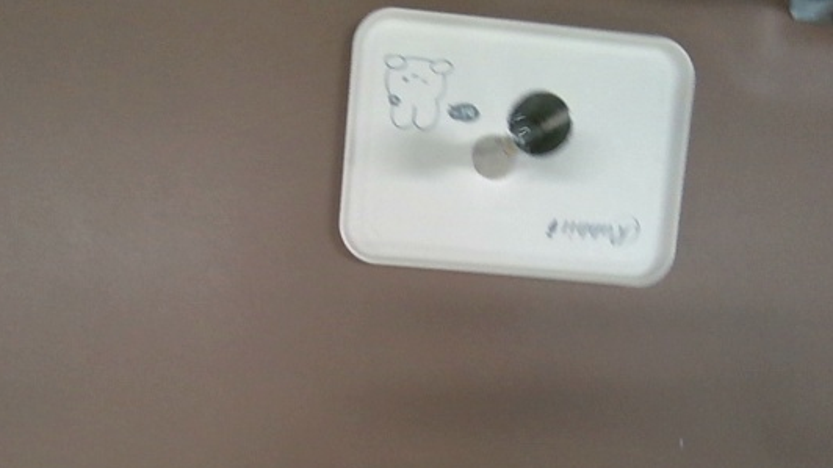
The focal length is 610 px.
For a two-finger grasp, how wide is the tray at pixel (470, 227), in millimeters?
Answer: 223 millimeters.
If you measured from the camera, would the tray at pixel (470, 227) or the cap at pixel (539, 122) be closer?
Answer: The cap.
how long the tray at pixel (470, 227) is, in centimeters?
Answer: 31.3 centimeters.
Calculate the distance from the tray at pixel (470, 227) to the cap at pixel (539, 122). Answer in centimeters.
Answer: 13.5 centimeters.
